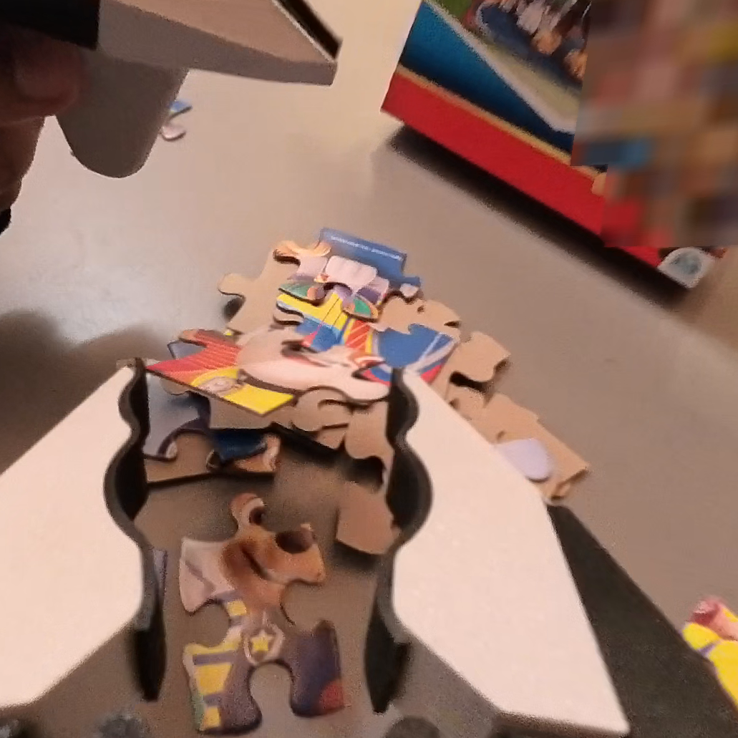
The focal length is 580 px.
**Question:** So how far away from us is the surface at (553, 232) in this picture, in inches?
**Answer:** About 12.5 inches.

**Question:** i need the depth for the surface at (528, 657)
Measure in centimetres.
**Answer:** Its depth is about 6.9 centimetres.

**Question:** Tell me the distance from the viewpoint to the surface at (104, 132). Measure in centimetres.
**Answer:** Its depth is about 16.1 centimetres.

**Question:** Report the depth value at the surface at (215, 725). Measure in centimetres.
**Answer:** 15.1 centimetres.

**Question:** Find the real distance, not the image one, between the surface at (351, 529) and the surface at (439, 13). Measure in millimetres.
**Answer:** Looks like 255 millimetres.

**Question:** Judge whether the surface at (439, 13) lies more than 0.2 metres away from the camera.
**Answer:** Yep.

